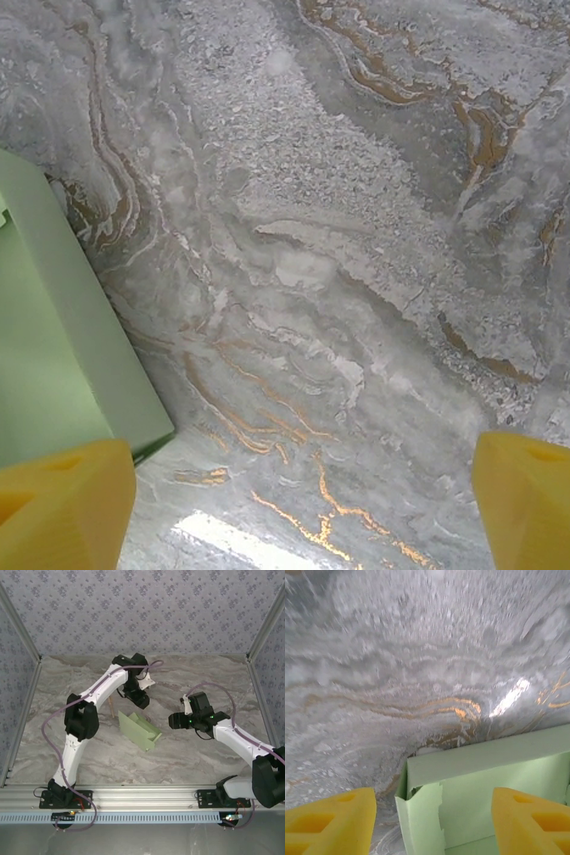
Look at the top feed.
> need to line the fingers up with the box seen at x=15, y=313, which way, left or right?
Left, no doubt.
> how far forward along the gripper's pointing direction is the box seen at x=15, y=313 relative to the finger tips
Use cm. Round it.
About 13 centimeters, forward only.
